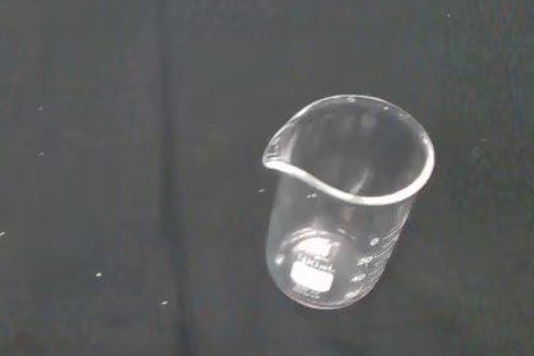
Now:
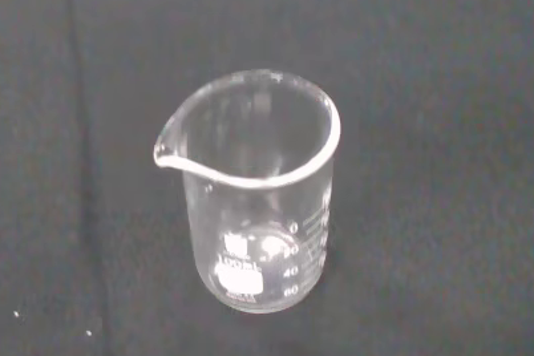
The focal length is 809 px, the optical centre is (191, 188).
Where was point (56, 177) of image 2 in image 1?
[140, 153]
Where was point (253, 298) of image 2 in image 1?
[317, 295]
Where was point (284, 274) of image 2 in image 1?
[352, 279]
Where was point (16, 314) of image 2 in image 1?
[99, 275]
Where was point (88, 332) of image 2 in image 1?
[164, 302]
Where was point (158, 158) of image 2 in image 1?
[267, 161]
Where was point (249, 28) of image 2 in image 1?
[325, 40]
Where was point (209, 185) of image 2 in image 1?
[313, 193]
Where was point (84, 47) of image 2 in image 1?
[171, 31]
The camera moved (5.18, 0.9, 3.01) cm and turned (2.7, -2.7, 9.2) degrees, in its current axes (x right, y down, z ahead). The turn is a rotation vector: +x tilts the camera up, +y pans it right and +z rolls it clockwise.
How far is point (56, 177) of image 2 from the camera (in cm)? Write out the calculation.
Match in image 1: (140, 153)
Lens distortion: small
Corrected for the turn = (140, 153) rotated by (-2.7, 2.7, -9.2) degrees = (176, 197)
Shift in x = 176 - 56 = 120 px
Pixels from centre = 176 - 191 = -15 px
Depth = (focal length * move right - pixels from centre * move ahead) / shift = (809 * 5.18 - (-15) * 3.01) / 120 = (4190.62 - (-45.15)) / 120 = 4235.77 / 120 = 35.3 cm
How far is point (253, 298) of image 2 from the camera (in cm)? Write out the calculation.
Match in image 1: (317, 295)
Lens distortion: small
Corrected for the turn = (317, 295) rotated by (-2.7, 2.7, -9.2) degrees = (376, 310)
Shift in x = 376 - 253 = 123 px
Pixels from centre = 376 - 191 = 185 px
Depth = (focal length * move right - pixels from centre * move ahead) / shift = (809 * 5.18 - 185 * 3.01) / 123 = (4190.62 - 556.85) / 123 = 3633.77 / 123 = 29.5 cm
